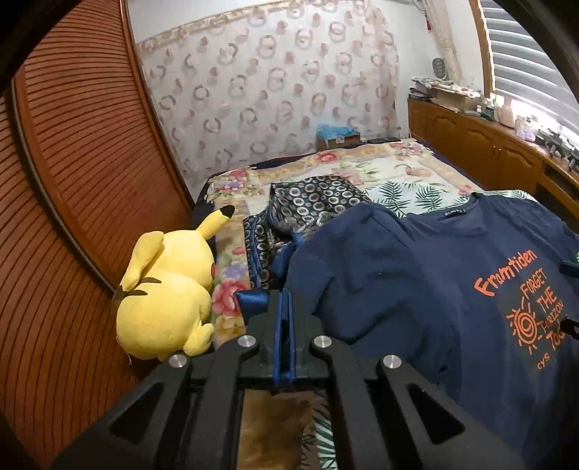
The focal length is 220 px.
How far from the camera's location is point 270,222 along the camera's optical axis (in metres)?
0.317

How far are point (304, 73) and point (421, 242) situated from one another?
6.079 feet

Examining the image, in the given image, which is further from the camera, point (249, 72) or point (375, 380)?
point (249, 72)

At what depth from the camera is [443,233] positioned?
30.6 cm

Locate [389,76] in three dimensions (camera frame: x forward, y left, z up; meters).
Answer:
(1.488, -0.949, 1.527)

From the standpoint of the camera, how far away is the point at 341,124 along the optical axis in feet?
5.909

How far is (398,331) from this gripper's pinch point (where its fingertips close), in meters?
0.098

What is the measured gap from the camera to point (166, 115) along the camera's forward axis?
4.895 ft

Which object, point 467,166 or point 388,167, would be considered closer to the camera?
point 388,167

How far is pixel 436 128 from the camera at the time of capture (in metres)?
1.472

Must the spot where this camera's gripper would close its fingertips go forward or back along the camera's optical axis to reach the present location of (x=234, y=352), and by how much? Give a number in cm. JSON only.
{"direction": "back", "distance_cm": 5.9}

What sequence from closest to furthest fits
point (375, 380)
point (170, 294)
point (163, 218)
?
point (375, 380) → point (170, 294) → point (163, 218)

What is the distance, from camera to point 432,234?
30.7 centimetres

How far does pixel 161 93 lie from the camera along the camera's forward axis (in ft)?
4.438

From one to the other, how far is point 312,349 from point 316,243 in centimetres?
15.9

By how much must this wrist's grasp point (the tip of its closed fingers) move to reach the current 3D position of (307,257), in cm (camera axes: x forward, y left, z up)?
(8.6, -2.0, 1.8)

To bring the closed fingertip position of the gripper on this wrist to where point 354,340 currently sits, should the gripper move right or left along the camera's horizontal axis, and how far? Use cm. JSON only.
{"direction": "right", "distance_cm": 5.3}

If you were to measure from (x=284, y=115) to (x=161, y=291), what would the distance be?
1.766 metres

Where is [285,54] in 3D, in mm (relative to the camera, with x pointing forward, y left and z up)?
(1360, 17, 1531)

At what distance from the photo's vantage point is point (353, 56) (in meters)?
1.385

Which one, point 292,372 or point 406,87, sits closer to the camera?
point 292,372

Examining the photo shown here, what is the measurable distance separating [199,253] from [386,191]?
60.0cm

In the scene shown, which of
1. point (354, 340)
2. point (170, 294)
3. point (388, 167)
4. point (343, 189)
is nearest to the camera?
point (354, 340)

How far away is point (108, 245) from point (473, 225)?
858 mm

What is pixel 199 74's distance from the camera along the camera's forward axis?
1.340 m

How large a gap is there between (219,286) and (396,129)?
215.7 cm

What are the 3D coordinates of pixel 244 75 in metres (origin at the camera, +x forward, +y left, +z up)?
(1.426, 0.353, 1.349)
